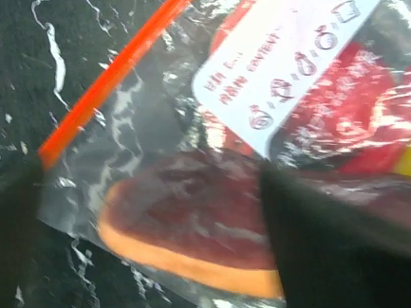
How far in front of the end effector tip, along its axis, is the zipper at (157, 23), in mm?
154

